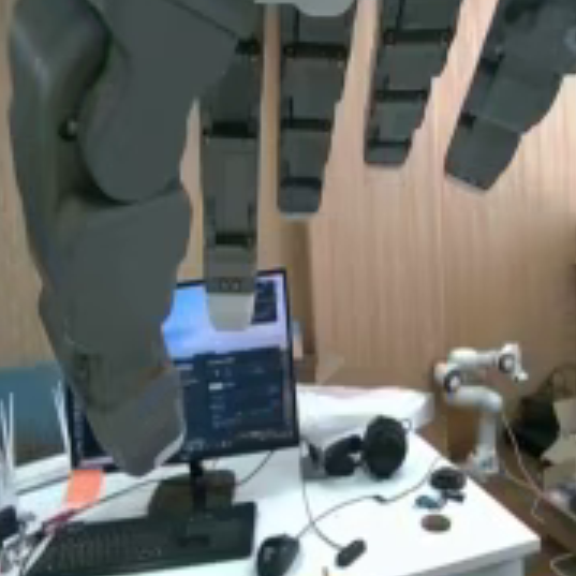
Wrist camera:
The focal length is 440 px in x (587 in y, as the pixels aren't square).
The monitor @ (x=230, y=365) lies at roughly 105.8 centimeters from the camera.
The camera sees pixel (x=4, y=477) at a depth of 110.2 centimeters.
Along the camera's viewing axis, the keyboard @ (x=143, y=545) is 87.8 centimeters out.
